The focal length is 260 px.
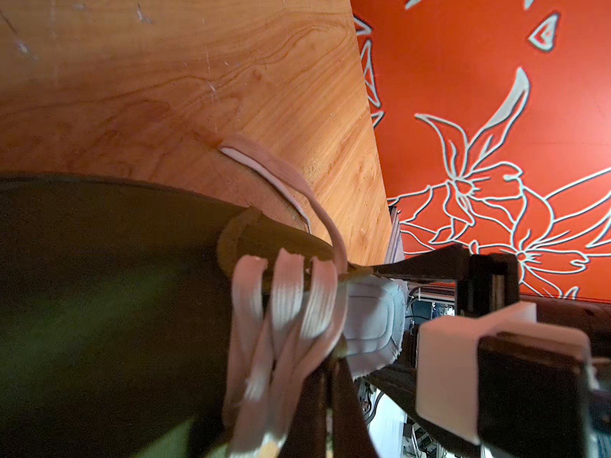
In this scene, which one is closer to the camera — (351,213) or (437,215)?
(351,213)

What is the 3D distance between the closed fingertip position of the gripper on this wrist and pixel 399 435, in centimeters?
78.1

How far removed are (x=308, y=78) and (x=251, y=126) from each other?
0.109 meters

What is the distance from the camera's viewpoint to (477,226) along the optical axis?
57.3cm

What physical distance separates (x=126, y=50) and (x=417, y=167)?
0.537 m

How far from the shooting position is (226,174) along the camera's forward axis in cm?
17.4

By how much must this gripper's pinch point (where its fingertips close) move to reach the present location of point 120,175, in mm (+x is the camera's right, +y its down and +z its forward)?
(-91, -70, 26)

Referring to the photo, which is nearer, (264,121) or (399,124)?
(264,121)

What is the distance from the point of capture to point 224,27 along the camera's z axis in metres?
0.170

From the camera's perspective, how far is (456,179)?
20.60 inches

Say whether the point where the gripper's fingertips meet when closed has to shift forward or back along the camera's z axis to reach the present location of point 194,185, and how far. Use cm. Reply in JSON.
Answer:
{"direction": "forward", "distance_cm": 5.7}

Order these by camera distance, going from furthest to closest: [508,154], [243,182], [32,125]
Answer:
[508,154], [243,182], [32,125]

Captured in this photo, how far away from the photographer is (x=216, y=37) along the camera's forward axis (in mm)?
164

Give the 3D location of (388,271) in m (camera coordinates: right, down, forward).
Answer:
(0.054, 0.026, 0.164)

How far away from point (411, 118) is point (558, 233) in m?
0.391

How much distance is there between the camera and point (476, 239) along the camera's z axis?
594mm

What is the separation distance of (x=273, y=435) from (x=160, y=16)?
183 millimetres

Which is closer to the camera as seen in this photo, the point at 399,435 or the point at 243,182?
the point at 243,182

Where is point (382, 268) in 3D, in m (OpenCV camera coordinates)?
(0.051, 0.024, 0.165)

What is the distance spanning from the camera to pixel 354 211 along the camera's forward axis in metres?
0.375

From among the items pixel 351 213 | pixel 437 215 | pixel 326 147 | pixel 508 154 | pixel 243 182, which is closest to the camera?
pixel 243 182

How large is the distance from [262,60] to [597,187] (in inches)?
23.79

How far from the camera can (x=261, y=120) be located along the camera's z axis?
0.200 meters

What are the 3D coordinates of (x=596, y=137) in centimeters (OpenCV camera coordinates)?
(47.8, -14.1, 37.4)

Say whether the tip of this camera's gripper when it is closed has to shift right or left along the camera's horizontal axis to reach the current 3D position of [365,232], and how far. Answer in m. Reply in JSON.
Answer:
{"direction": "right", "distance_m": 0.092}

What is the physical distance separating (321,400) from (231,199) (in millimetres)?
133

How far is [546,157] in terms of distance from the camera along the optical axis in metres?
0.423
